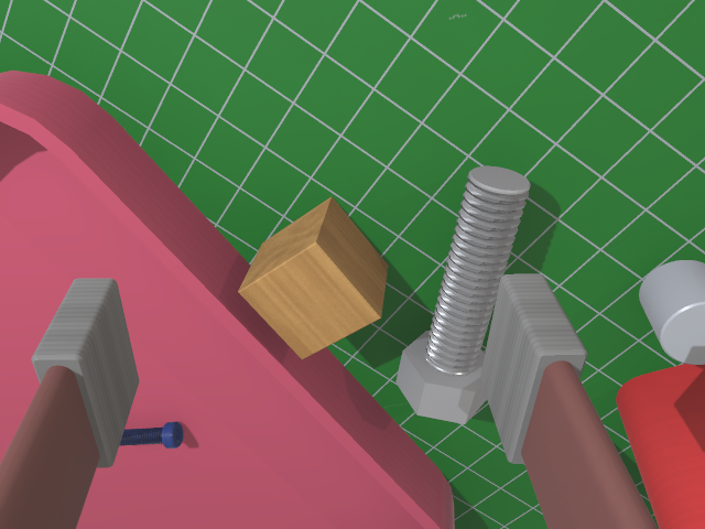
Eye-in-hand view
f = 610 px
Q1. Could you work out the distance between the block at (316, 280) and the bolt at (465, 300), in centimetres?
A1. Roughly 5 cm

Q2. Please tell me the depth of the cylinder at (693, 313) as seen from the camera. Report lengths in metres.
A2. Roughly 0.20 m

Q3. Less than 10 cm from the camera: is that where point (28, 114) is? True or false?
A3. False

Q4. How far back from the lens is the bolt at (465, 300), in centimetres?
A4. Roughly 21 cm

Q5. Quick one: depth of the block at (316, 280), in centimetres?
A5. Roughly 20 cm

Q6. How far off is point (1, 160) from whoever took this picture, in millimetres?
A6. Roughly 228 mm

